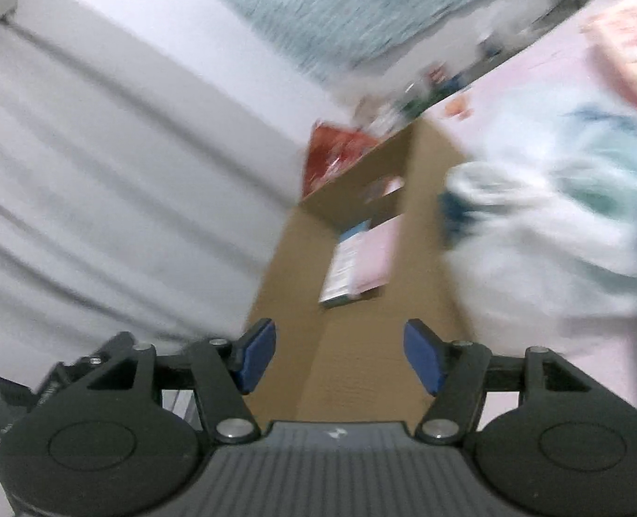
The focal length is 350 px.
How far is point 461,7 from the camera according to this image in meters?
1.263

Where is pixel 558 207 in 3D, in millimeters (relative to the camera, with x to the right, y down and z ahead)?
(174, -36, 206)

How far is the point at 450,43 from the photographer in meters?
1.446

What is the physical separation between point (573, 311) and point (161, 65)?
5.768 feet

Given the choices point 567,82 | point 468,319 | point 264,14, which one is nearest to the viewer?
point 468,319

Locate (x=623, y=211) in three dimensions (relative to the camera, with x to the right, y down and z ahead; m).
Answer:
(0.209, -0.030, 0.167)

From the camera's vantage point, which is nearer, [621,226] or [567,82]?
[621,226]

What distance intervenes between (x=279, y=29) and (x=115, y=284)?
1.551 metres

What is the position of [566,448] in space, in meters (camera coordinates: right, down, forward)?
(0.044, 0.035, 0.043)

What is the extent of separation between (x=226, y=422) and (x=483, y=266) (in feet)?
0.806

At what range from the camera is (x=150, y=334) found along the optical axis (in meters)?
1.377

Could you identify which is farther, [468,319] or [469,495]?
[468,319]

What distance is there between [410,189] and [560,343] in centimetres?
19.7

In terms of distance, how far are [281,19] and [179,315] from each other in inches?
63.05

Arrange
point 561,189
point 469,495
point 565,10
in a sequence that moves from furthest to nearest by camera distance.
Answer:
point 565,10
point 561,189
point 469,495

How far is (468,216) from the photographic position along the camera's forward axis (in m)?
0.278

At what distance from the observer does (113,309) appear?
129.4cm

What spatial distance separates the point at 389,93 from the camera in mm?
1788

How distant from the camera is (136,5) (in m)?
1.274

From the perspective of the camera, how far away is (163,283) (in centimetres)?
142.3

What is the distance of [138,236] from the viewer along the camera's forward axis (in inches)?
55.35

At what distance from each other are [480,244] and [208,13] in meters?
2.060

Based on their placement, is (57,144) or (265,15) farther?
(265,15)
